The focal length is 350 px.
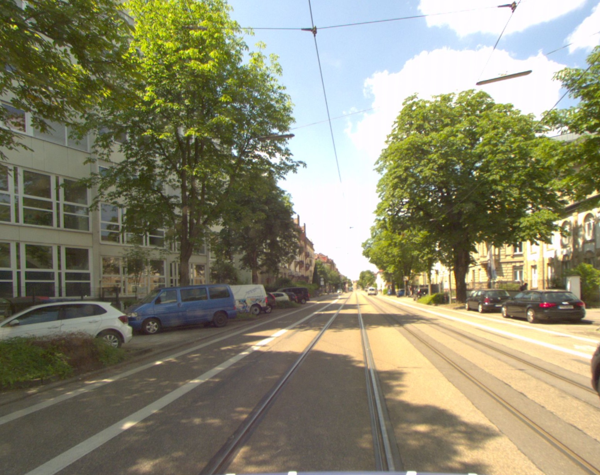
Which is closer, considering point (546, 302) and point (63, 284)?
point (546, 302)

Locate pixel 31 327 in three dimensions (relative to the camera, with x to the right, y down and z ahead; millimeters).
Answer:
(-6284, 2090, 7881)

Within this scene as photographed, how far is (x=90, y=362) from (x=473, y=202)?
24.9 metres

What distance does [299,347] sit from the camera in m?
9.79

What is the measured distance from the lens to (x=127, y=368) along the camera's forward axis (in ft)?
25.0

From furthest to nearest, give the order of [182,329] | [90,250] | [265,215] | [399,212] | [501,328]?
1. [399,212]
2. [265,215]
3. [90,250]
4. [182,329]
5. [501,328]

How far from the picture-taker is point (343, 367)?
720cm

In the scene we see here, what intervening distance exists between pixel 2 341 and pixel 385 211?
28.3 meters

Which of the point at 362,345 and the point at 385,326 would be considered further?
the point at 385,326

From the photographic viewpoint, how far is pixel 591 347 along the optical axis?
9423mm

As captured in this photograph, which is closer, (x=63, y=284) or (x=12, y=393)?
(x=12, y=393)

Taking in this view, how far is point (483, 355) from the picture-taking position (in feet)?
27.0

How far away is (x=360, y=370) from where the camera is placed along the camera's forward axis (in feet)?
22.4

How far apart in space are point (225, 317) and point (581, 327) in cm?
1456

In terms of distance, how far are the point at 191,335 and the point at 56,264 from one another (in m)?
10.1

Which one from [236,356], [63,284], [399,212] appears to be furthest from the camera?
[399,212]

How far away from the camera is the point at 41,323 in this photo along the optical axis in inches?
311

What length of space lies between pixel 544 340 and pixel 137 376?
37.7 ft

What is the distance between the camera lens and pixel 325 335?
39.9ft

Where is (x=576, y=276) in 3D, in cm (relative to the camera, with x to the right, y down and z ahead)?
(1548, 228, 1993)

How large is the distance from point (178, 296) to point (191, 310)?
77 cm

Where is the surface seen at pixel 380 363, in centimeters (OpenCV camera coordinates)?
(179, 278, 750)

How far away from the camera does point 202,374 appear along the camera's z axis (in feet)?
22.6
